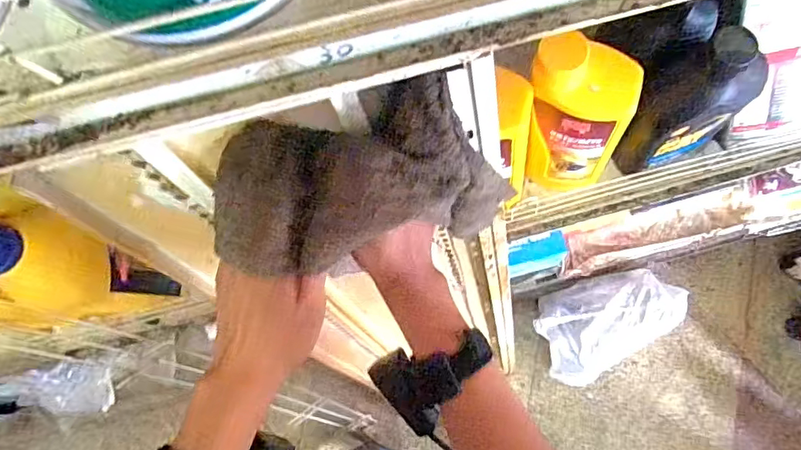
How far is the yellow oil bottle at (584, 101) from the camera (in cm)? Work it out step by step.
Endpoints: (578, 31), (578, 188)
True size ≈ 15.3 cm
Apparent size = 188 − 31 = 157 px
Focal length ≈ 520 px
Distance = focal length × true size / apparent size = 520 × 15.3 / 157 = 50.7 cm
